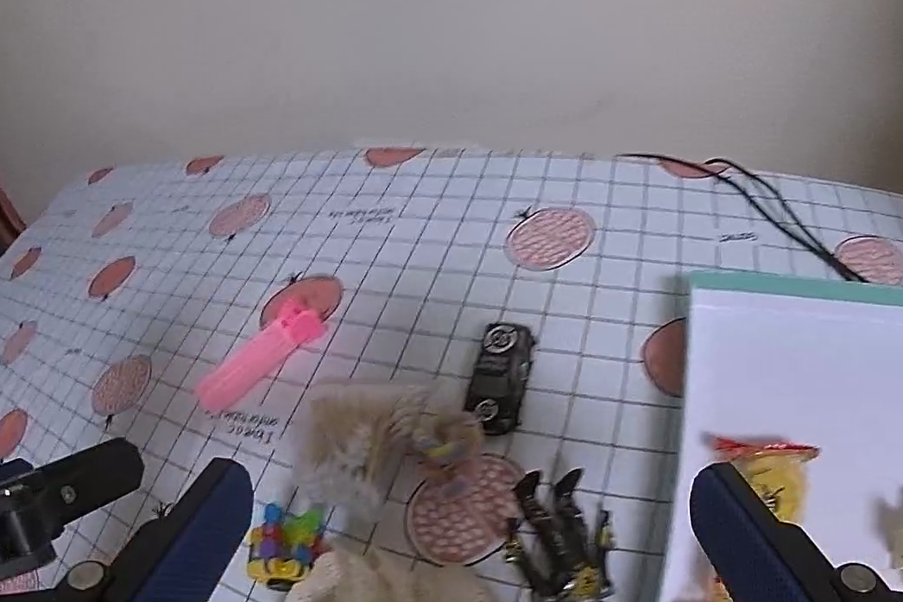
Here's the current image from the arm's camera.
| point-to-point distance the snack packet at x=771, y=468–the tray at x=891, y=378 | 0.127 m |
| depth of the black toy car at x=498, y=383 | 0.306 m |
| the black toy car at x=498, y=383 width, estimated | 0.032 m |
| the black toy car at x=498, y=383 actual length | 0.070 m |
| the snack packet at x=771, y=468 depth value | 0.222 m |
